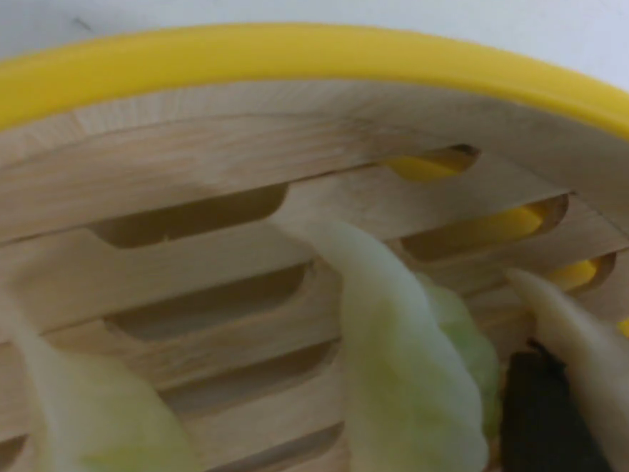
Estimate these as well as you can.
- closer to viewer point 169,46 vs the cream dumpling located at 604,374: point 169,46
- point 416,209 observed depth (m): 0.12
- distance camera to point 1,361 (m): 0.11
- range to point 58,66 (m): 0.07
